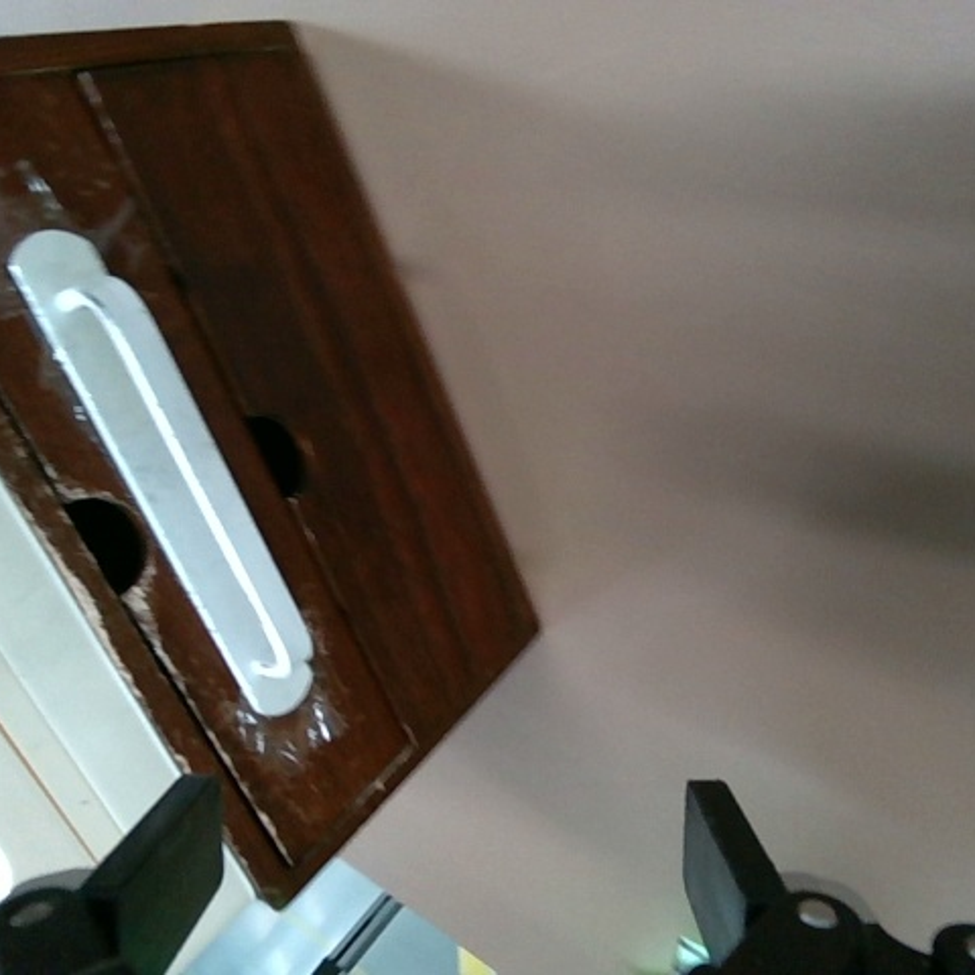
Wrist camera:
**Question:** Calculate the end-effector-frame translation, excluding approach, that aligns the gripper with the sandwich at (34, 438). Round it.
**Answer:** I can't see the sandwich here.

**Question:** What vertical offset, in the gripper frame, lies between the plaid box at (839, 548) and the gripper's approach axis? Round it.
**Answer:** No plaid box in view, so I can't say.

**Question:** Do you have the long white bar handle in sight? Reply YES or NO.
**Answer:** YES.

